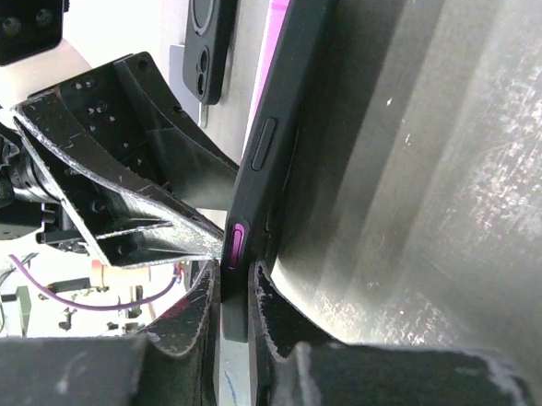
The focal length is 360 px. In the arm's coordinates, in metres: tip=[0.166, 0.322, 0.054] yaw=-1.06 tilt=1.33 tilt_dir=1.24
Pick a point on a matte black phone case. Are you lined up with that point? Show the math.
Matte black phone case: at (211, 11)
Where the gripper would land if it went straight down: (328, 260)
Offset right in the image ~ -0.118 m
Offset up in the image ~ 0.160 m
Image right, in the arm's axes = (cos(yaw), sin(yaw)) = (cos(-1.06), sin(-1.06)) = (0.489, -0.872)
Image up, in the arm's axes = (-sin(yaw), cos(yaw)) = (0.872, 0.489)
Move = offset right * image right + offset up * image up = -0.118 * (0.489, -0.872) + 0.160 * (0.872, 0.489) = (0.082, 0.181) m
New position = tip + move = (0.166, 0.322) + (0.082, 0.181) = (0.248, 0.503) m
Length of the move = sqrt(0.082**2 + 0.181**2) = 0.199 m
Lined up (within 0.02 m)? 0.199 >= 0.02, so no
